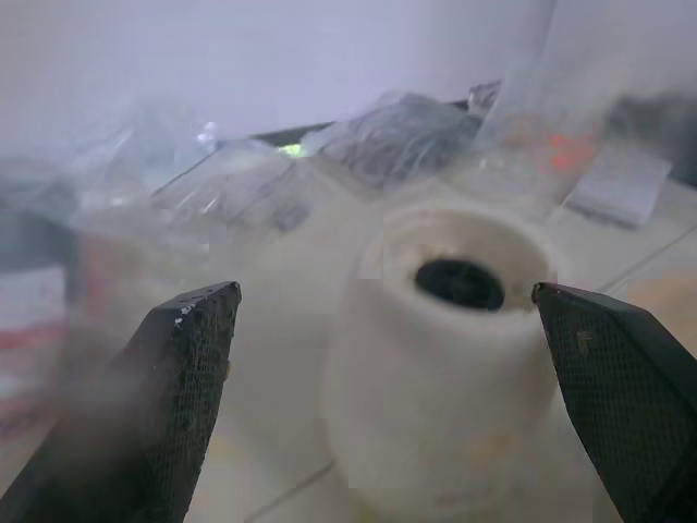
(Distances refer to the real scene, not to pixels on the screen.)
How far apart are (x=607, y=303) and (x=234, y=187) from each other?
426mm

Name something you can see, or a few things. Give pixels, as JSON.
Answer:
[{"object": "dark socket", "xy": [460, 282]}]

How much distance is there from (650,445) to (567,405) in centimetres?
2.2

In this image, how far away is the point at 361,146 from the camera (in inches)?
22.65

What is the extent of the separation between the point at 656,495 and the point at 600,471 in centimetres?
1.2

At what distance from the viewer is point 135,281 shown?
1.271 ft

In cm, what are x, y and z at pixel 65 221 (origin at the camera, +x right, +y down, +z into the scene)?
(-23.8, -3.5, 36.5)

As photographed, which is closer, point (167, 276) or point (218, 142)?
point (167, 276)

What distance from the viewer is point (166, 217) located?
1.342ft

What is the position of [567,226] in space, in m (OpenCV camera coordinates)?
(0.269, -0.044, 0.515)

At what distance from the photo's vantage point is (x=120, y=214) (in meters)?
0.391

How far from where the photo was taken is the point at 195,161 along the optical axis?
1.545 ft

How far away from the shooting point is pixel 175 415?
2.52 inches

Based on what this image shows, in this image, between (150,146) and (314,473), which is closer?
(314,473)

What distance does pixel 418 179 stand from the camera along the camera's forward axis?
57.2 centimetres

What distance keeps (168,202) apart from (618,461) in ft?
1.399

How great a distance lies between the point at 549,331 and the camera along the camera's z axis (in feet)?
0.307
